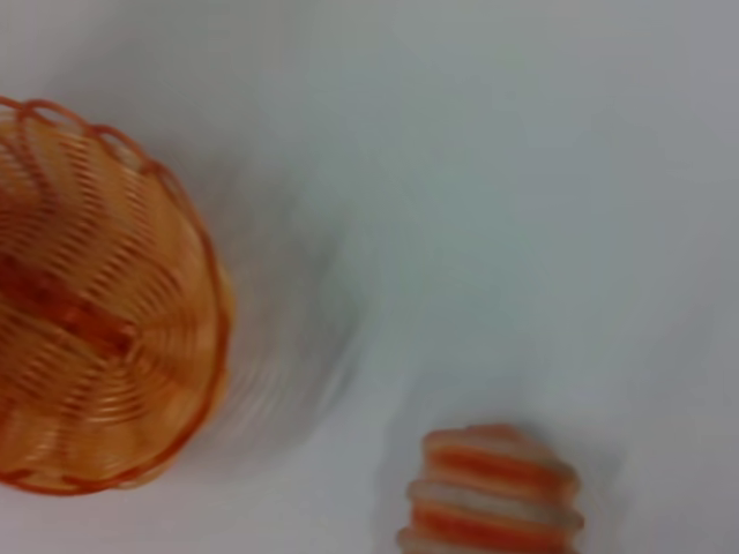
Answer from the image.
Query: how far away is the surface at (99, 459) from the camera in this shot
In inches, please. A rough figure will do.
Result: 10
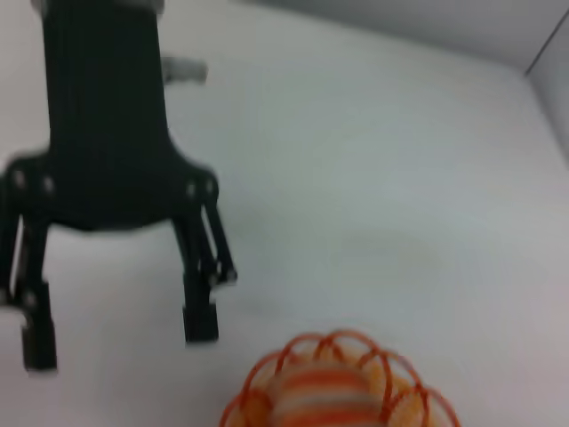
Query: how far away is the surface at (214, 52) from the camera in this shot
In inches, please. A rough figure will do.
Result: 21
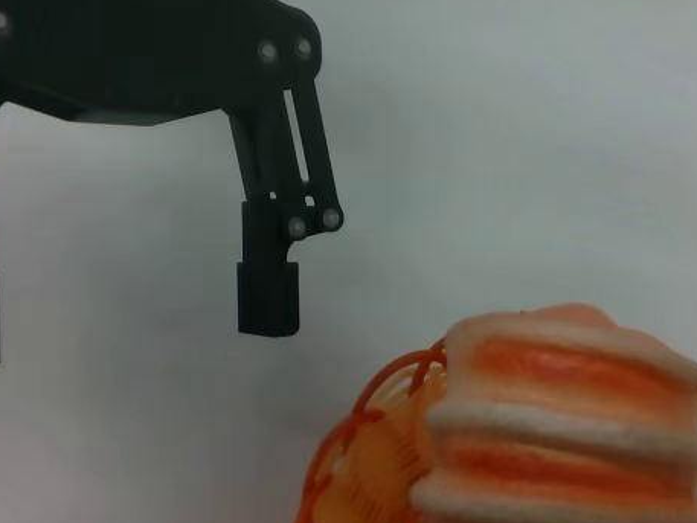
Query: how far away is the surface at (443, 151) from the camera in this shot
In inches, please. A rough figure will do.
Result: 15
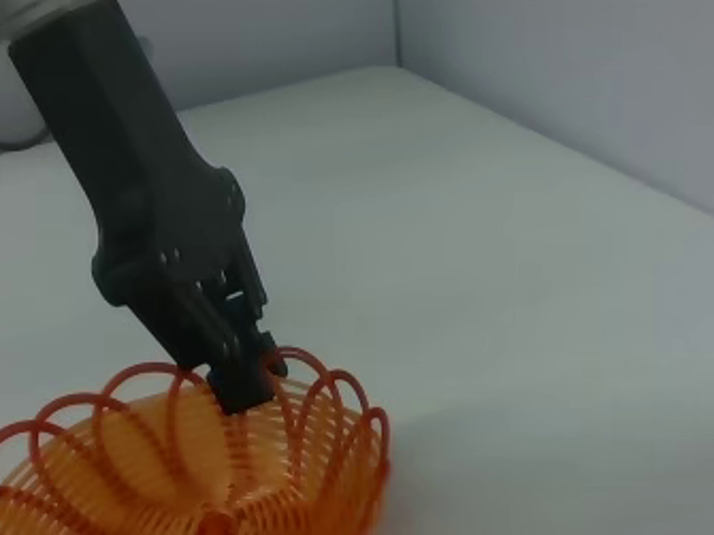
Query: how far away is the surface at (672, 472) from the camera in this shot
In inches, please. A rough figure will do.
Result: 18
